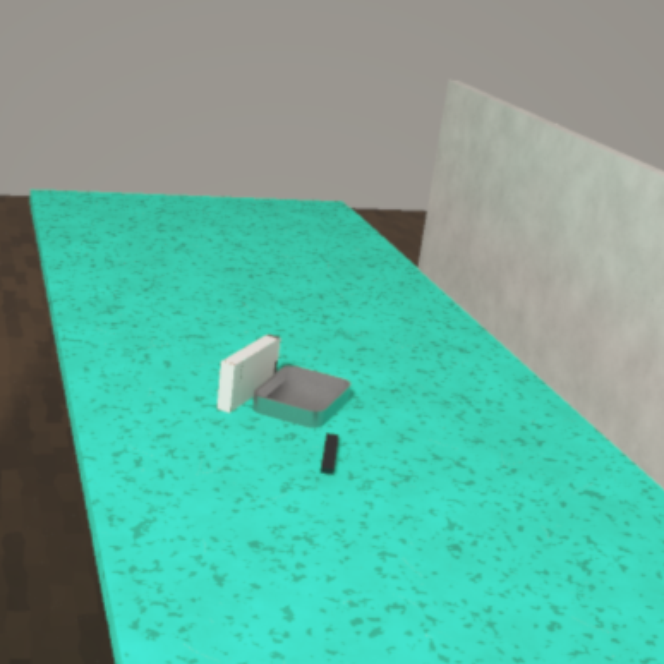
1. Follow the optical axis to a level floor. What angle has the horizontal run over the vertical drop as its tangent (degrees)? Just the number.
70
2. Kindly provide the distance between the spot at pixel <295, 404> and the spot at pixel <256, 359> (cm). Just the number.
7
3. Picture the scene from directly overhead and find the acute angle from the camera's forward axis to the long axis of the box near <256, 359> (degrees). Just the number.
22
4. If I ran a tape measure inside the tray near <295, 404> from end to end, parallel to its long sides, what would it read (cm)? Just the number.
10
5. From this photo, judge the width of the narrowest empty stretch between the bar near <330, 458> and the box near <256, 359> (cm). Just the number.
11
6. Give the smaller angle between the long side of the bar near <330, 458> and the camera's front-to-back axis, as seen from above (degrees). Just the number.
1
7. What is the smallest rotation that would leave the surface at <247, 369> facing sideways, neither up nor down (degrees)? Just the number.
1
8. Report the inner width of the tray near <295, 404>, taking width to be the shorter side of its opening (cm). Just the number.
8
